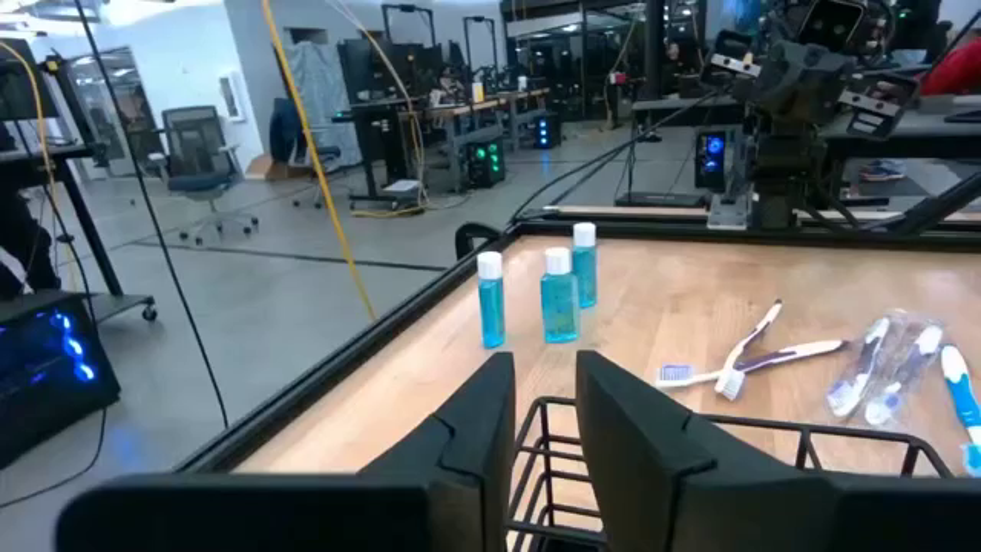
### If you removed whichever of the blue bottle located at 560,293 or the toothbrush located at 952,359 is further right in the image, which would remain?
the blue bottle

### For someone facing the lens head-on, which arm, left or right, would have to reach across their body to touch the toothbrush located at 952,359?
right

